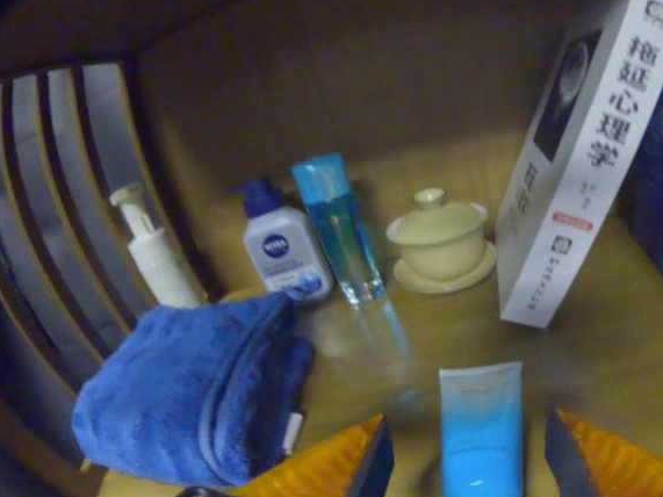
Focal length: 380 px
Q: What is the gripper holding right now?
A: Nothing
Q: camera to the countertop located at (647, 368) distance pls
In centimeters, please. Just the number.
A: 14.1
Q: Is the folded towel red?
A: No, it's blue.
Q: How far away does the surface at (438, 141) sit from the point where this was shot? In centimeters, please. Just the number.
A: 33.1
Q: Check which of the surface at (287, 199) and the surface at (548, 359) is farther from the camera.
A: surface at (287, 199)
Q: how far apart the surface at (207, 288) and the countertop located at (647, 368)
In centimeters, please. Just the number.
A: 44.0
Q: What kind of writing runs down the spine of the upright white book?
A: Chinese characters
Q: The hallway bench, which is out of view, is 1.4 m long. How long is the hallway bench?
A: 1.4 m
